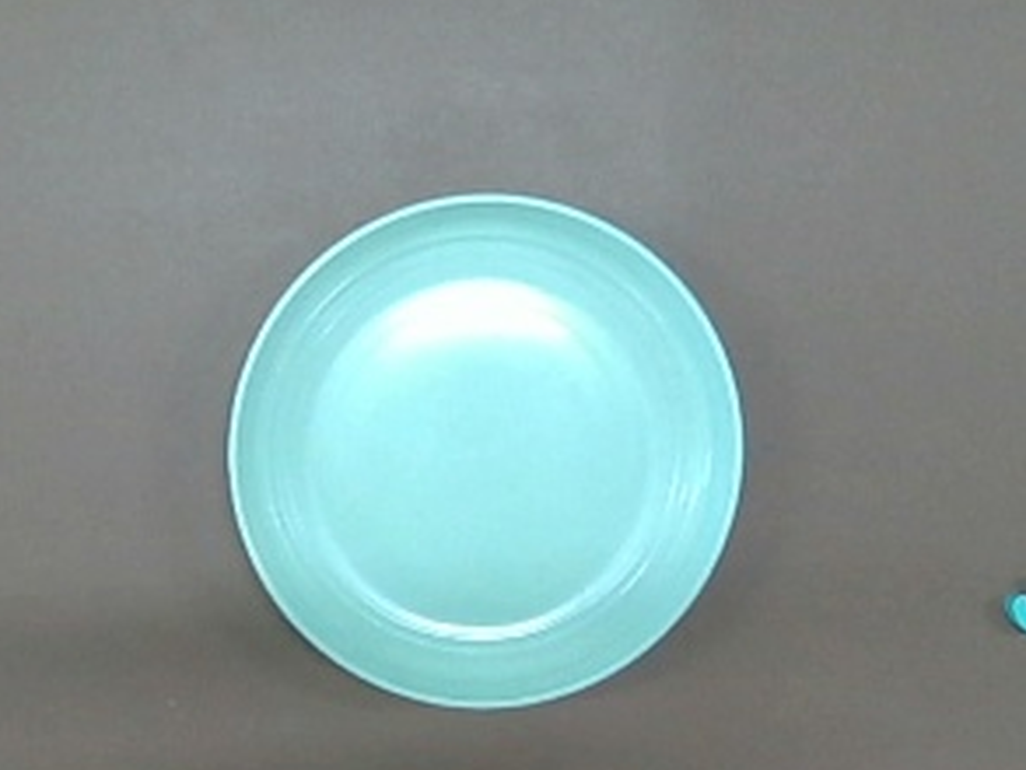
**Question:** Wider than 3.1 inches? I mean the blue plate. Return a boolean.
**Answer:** True

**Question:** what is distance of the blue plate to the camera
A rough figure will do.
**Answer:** 21 inches

